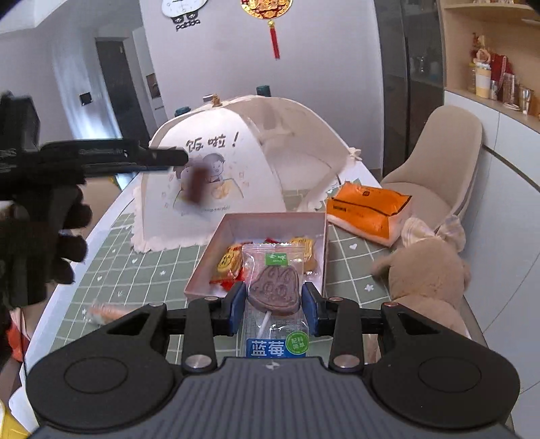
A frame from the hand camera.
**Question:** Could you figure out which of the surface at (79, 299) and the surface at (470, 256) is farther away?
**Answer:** surface at (470, 256)

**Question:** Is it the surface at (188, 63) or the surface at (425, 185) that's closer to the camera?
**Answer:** surface at (425, 185)

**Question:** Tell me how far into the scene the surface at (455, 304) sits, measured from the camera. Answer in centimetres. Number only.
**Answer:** 24.5

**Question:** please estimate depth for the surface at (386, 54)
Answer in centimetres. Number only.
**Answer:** 141.3

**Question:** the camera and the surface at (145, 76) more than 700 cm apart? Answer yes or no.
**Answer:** No

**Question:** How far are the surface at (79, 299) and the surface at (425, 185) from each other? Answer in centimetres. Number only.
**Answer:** 145.3

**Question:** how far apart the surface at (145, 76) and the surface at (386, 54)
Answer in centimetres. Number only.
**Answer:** 374.9

